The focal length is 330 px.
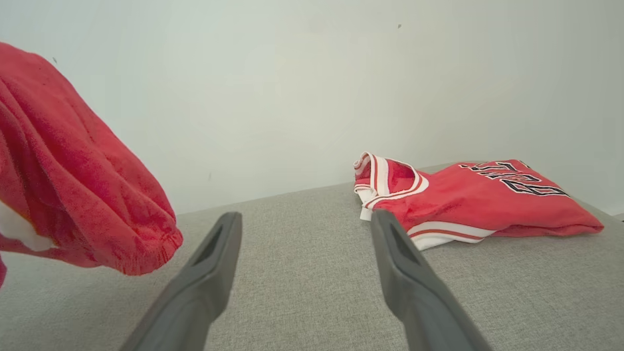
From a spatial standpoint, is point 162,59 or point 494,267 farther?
point 162,59

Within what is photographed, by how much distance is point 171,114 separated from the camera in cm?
58.4

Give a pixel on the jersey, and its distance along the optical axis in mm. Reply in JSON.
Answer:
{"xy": [471, 197], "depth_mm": 288}

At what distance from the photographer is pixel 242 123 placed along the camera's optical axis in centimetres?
59.9

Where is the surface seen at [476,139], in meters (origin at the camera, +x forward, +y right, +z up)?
(0.638, 0.323, 0.071)

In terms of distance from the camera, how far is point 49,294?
307 mm

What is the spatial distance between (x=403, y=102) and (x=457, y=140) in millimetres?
138

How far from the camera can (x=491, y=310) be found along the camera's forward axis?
223 millimetres

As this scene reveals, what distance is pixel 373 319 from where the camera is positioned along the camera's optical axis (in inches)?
8.97

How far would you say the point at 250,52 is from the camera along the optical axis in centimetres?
56.5

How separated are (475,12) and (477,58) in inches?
2.90

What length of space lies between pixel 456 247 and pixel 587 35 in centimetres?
57.0

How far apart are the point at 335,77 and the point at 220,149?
0.243 m

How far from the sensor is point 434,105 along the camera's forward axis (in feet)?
2.011

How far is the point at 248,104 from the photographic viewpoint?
23.18 inches

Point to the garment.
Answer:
(25, 147)

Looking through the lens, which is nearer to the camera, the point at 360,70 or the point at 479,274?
the point at 479,274

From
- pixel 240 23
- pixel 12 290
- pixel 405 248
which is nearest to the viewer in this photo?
pixel 405 248

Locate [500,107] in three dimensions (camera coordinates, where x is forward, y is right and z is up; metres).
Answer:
(0.621, 0.357, 0.130)
